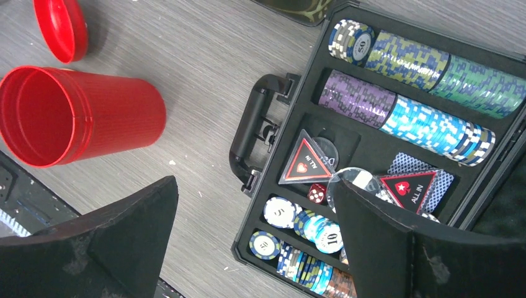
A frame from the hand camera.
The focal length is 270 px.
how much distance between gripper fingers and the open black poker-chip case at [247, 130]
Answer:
It's 20.6cm.
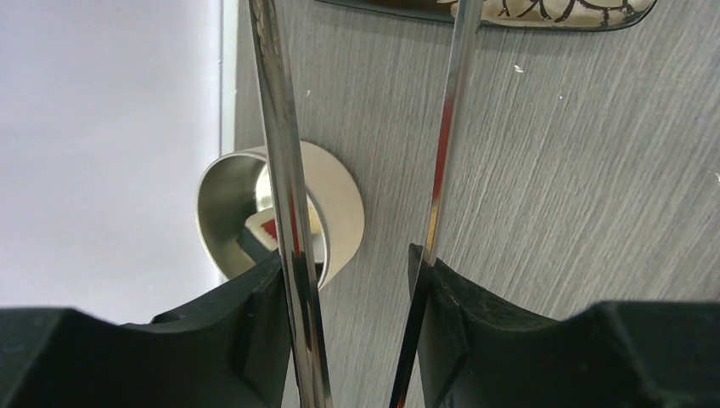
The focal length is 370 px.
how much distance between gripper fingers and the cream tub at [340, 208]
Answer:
It's 10.1cm.
